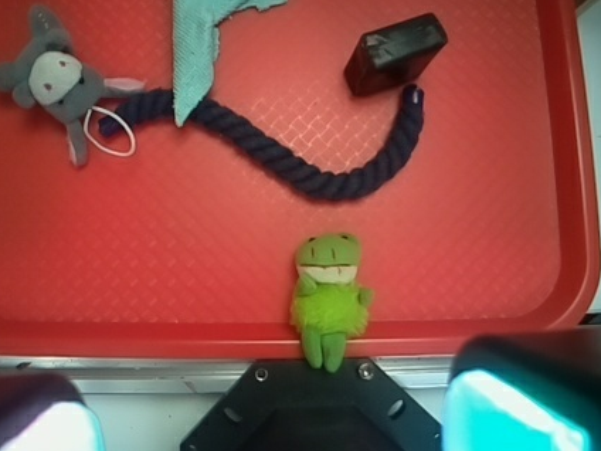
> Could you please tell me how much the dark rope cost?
I can't tell its price from the photo
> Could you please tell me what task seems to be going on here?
Probably picking up or sorting small objects
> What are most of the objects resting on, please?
A red textured plastic tray
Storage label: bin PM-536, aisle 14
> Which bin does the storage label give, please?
PM-536
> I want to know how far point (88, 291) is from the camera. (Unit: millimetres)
273 millimetres
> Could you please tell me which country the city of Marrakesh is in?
Marrakesh is in Morocco.
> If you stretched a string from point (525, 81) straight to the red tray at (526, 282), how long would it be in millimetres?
129 millimetres
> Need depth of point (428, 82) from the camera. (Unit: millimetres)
295 millimetres
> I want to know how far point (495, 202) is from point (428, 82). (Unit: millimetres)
85 millimetres
